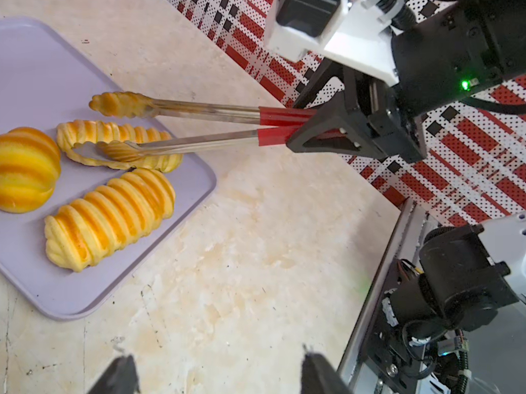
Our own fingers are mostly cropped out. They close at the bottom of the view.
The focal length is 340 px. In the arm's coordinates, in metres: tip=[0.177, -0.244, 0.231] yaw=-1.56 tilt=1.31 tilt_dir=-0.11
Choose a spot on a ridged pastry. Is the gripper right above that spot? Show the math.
Ridged pastry: at (118, 213)
Going straight down, the gripper lands: below the image
Gap right in the image: about -0.026 m
Gap up in the image: about 0.187 m
Image right, in the arm's axes = (cos(yaw), sin(yaw)) = (cos(-1.56), sin(-1.56)) = (0.011, -1.000)
Image up, in the arm's axes = (-sin(yaw), cos(yaw)) = (1.000, 0.011)
Move = gap right * image right + gap up * image up = -0.026 * (0.011, -1.000) + 0.187 * (1.000, 0.011) = (0.187, 0.028) m
Goal = tip + move = (0.177, -0.244) + (0.187, 0.028) = (0.364, -0.216) m
Length of the move = sqrt(0.187^2 + 0.028^2) = 0.189 m
Lined up (within 0.02 m)? 0.189 >= 0.02, so no
